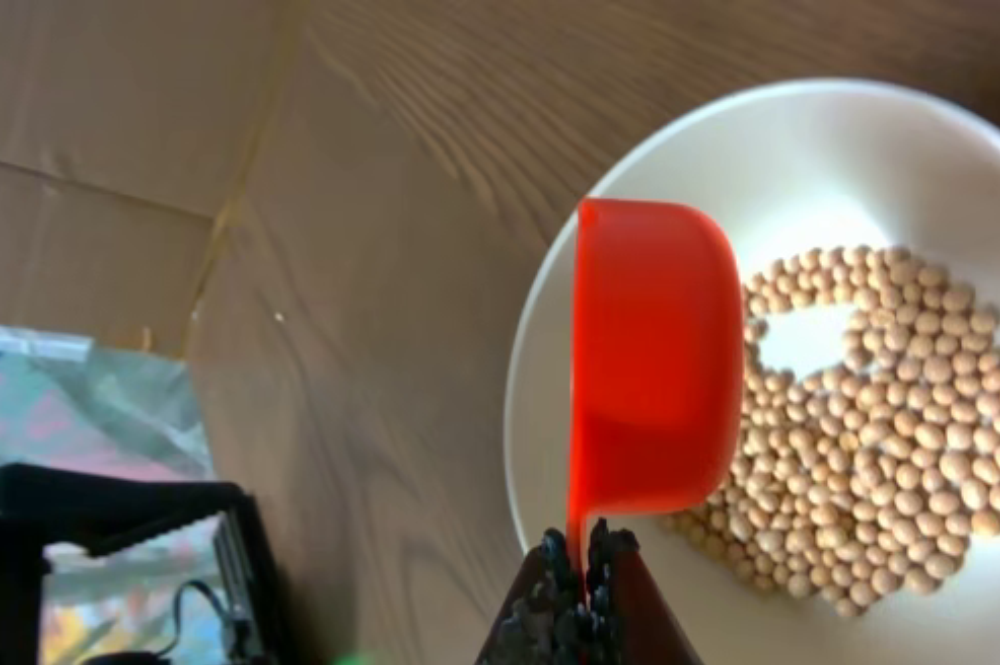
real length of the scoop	5.1 cm
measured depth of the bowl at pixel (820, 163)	18.4 cm
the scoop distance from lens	10.2 cm
